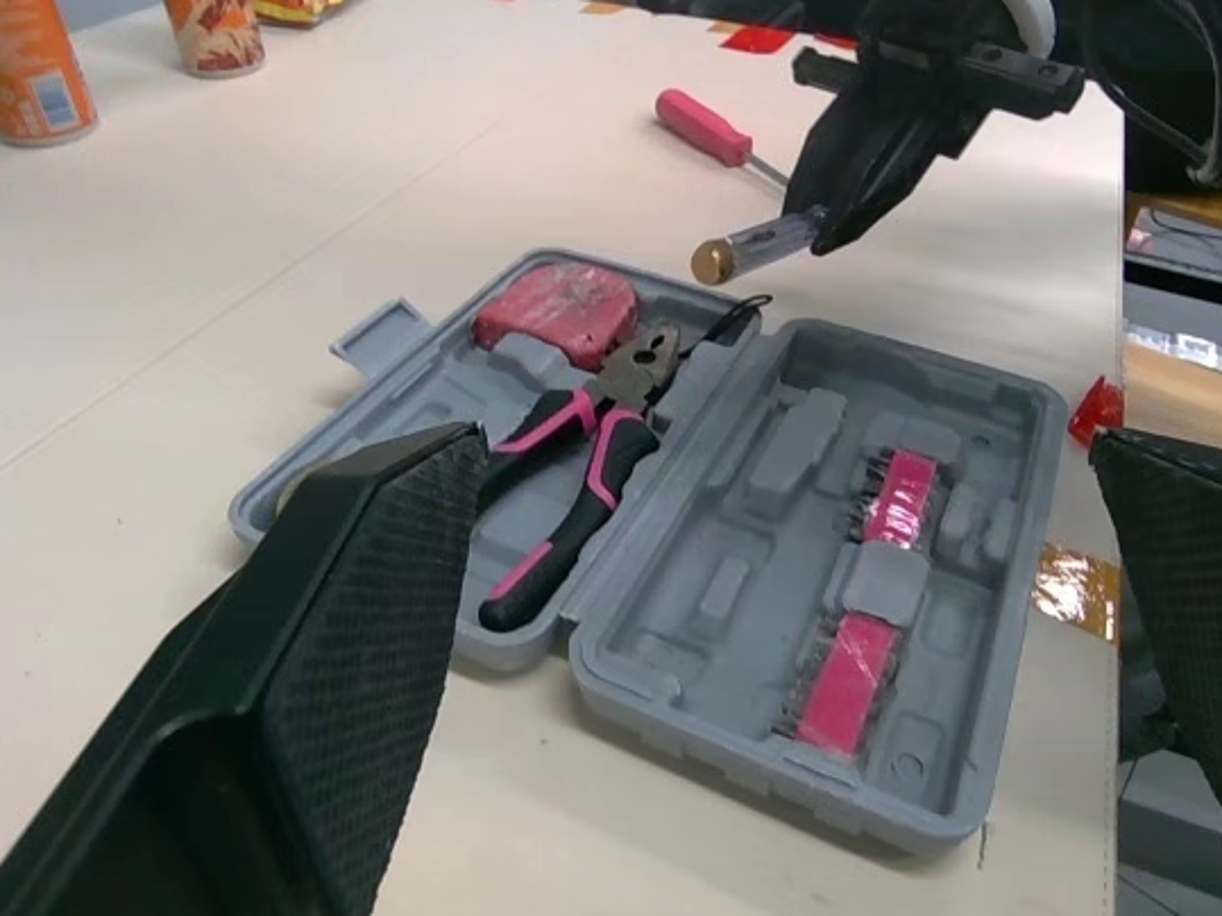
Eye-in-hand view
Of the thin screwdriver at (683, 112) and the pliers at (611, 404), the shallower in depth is the pliers.
